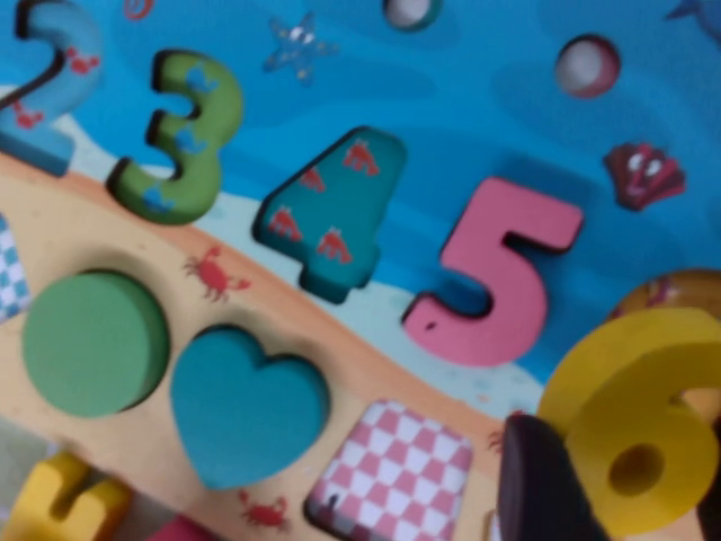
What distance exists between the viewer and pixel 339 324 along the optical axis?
0.16 meters

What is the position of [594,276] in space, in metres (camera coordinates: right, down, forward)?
(0.052, 0.000, 0.148)

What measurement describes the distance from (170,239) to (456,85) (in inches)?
3.05

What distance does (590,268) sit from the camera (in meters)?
0.15

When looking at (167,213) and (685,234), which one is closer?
(685,234)

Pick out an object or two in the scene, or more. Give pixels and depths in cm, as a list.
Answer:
- board (452,90): 15.1 cm

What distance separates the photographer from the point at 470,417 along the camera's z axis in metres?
0.15

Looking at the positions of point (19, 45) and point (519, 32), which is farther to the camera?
point (19, 45)

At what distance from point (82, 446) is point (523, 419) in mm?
120

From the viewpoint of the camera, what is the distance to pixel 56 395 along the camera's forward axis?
0.17 metres

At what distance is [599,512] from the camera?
0.375 ft

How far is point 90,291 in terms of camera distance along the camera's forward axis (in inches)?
6.53

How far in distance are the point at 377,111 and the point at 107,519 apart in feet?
0.39

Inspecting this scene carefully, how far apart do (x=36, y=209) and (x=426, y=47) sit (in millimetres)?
106

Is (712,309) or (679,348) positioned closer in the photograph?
(679,348)

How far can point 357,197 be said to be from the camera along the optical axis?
0.16 m

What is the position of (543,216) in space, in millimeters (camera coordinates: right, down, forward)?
(40, -13, 143)

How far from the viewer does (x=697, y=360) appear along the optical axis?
0.10 meters
